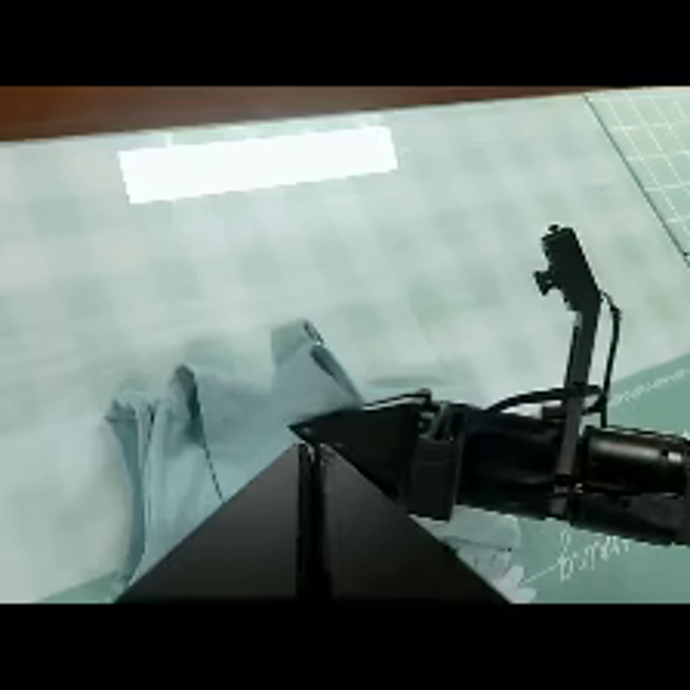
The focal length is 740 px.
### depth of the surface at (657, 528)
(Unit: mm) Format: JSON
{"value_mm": 411}

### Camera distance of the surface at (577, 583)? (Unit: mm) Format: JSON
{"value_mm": 641}

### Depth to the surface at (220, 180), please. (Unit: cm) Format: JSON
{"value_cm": 68.3}

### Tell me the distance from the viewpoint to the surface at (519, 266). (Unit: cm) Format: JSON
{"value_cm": 78.1}

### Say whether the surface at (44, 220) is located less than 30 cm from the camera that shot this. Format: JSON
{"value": false}

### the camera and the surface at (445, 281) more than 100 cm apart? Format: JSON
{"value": false}

